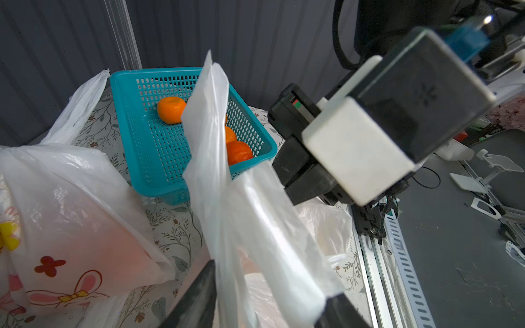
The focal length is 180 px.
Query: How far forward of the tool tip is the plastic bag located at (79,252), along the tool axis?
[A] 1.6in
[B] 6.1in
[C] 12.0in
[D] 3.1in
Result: [D]
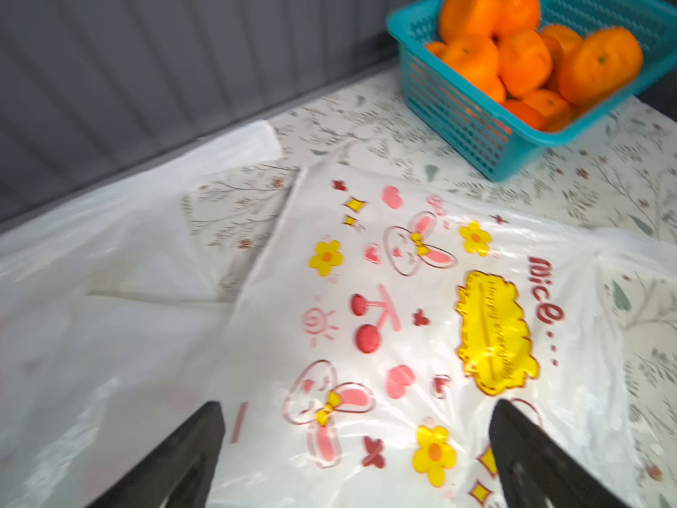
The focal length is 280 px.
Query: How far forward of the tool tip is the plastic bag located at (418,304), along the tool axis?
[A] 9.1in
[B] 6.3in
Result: [B]
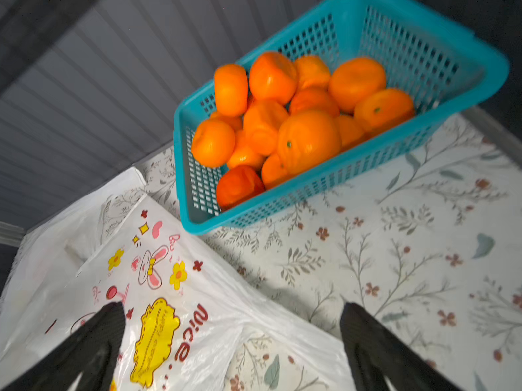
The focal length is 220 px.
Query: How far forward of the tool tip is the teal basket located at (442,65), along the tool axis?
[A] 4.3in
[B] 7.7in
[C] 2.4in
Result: [B]
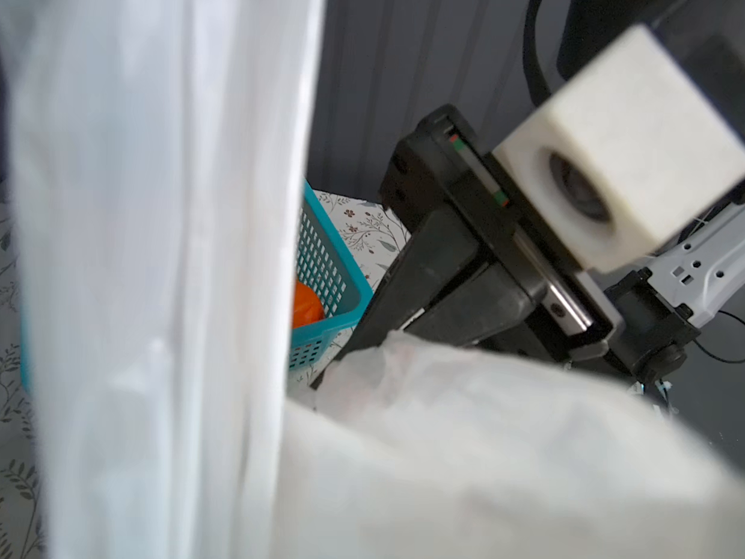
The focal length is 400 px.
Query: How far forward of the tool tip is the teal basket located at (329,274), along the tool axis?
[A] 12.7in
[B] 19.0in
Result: [A]
